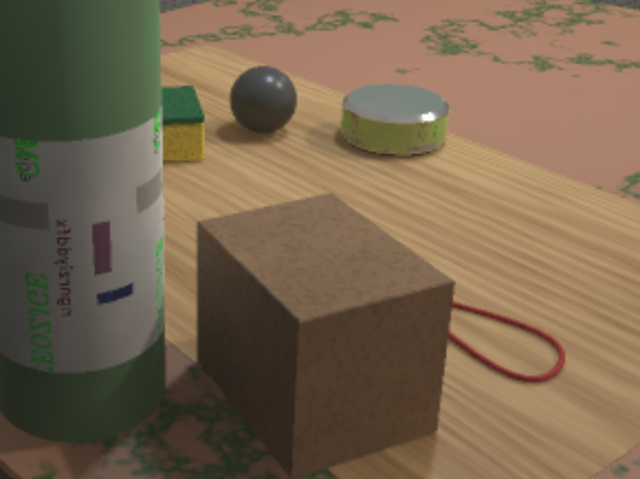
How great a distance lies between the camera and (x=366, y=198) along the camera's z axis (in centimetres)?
70.3

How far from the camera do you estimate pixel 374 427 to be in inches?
17.91

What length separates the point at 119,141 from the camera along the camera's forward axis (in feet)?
1.279

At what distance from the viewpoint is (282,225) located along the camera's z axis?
47.7cm

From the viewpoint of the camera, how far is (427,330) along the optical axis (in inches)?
17.52

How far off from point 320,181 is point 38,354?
34.0 cm

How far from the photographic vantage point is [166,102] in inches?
29.59

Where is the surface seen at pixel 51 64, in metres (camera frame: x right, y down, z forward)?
(-0.106, -0.069, 0.361)

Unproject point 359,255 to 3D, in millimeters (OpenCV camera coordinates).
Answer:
(17, 7, 454)

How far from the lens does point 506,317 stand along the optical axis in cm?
56.9

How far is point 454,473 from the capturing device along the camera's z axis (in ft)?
1.497

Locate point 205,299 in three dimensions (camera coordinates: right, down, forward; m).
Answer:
(-0.059, 0.031, 0.486)

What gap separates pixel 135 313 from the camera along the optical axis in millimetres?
435
